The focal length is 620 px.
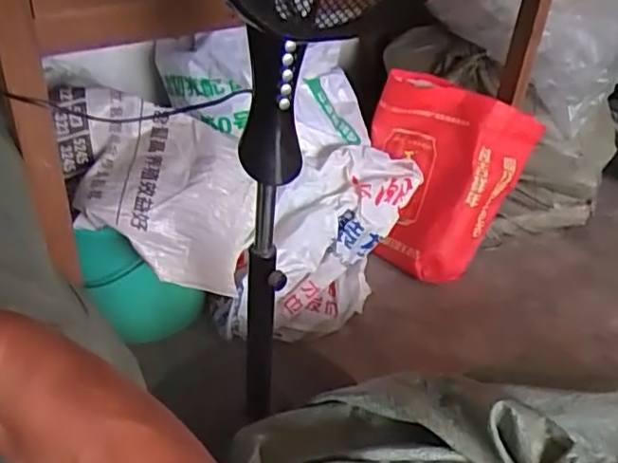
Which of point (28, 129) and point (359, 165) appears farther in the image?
point (359, 165)

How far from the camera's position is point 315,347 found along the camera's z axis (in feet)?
3.881

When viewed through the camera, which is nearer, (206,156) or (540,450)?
(540,450)

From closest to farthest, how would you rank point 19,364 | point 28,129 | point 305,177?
point 19,364, point 28,129, point 305,177

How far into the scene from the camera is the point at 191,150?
1008 mm

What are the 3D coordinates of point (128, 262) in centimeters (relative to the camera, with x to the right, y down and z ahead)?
(-29.4, 5.0, 101.7)

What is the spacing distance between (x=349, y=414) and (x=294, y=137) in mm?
398

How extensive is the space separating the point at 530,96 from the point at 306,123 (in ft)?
1.594

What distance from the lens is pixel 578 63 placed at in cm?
130.0

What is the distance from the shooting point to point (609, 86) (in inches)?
53.12

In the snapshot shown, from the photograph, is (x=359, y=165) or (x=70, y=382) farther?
(x=359, y=165)

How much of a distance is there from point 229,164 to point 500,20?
2.177ft

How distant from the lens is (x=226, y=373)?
116.2cm

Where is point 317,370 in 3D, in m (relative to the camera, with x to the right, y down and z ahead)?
(0.015, 0.258, 1.158)

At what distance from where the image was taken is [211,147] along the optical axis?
1015 millimetres

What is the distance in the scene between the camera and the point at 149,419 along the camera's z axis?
0.343m

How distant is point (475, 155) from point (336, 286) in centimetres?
38.4

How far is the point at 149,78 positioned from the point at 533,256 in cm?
94.1

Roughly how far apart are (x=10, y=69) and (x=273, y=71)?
0.298 meters

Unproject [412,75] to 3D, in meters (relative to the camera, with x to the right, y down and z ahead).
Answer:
(0.208, -0.313, 1.253)

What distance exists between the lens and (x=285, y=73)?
63.7 centimetres

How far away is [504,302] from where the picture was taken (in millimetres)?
1294

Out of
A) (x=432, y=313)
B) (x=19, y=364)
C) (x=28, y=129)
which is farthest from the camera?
(x=432, y=313)
